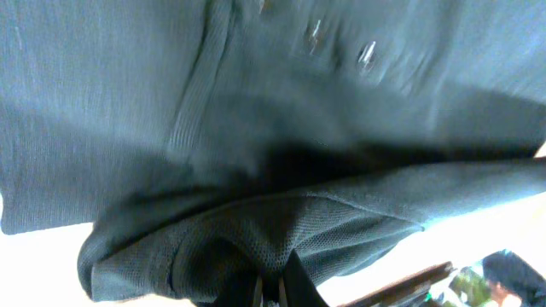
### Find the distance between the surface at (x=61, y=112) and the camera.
4.4 inches.

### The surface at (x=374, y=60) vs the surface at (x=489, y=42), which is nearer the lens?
The surface at (x=374, y=60) is in front.

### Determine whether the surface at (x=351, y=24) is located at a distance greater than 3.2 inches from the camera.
Yes.

